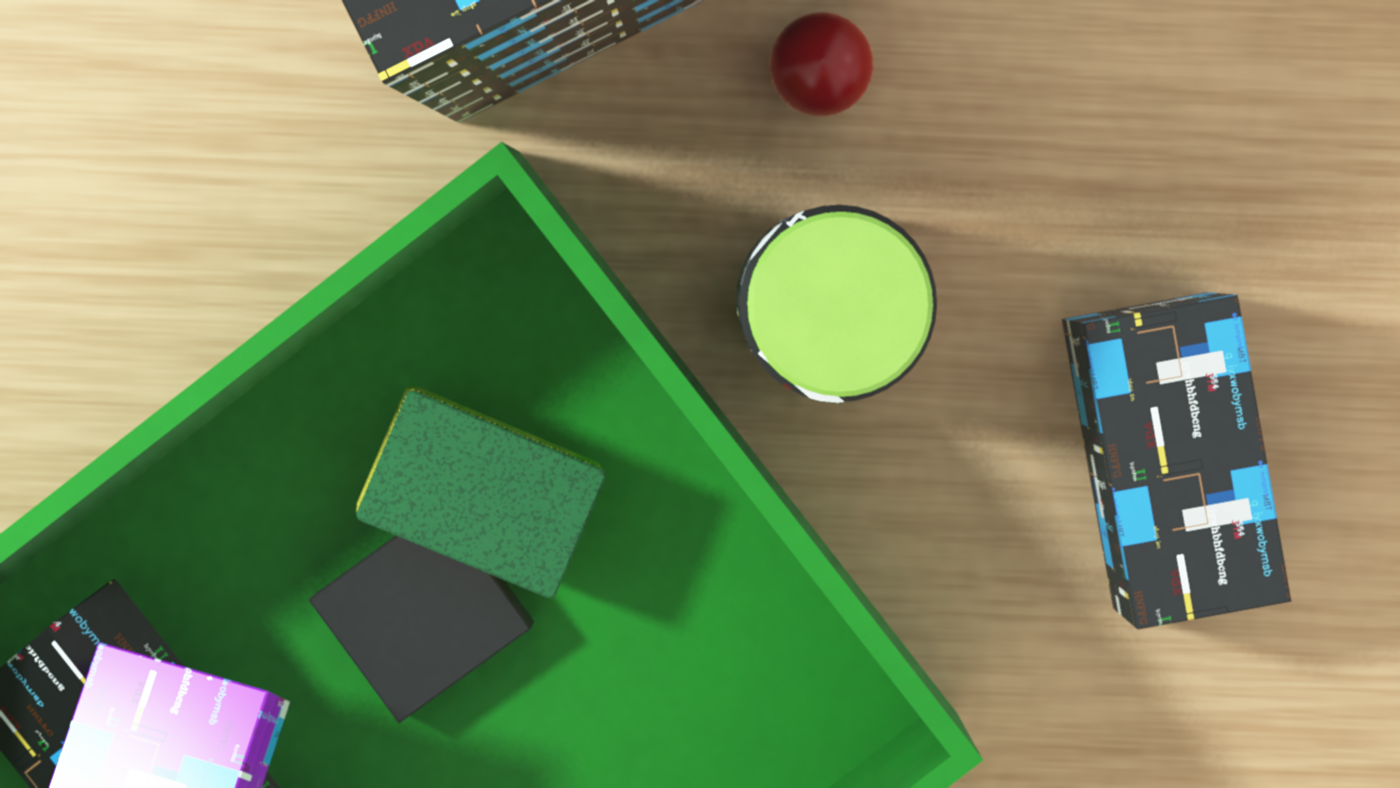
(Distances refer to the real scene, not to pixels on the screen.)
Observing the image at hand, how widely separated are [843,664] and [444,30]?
417 mm

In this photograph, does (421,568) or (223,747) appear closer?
(223,747)

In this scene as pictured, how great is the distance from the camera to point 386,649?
1.272 m

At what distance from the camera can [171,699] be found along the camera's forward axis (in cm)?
118.3

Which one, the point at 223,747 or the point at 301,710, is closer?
the point at 223,747

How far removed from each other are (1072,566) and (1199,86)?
0.683ft

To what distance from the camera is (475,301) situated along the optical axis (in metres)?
1.292

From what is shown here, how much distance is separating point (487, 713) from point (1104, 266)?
0.320 m

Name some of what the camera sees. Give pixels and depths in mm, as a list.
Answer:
- sponge [480, 491]: 1235 mm

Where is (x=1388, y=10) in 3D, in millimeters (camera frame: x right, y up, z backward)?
(288, 160, -1289)

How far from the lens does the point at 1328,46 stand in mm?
1290

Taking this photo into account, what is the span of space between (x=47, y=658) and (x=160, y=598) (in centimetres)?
8.9

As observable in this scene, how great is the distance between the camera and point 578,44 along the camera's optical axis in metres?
1.199

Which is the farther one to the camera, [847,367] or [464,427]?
[464,427]

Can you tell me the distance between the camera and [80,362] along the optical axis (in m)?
1.296

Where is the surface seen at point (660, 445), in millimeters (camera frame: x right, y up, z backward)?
(-17, -22, -1294)

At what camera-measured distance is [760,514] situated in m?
1.296

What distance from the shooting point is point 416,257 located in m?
1.282
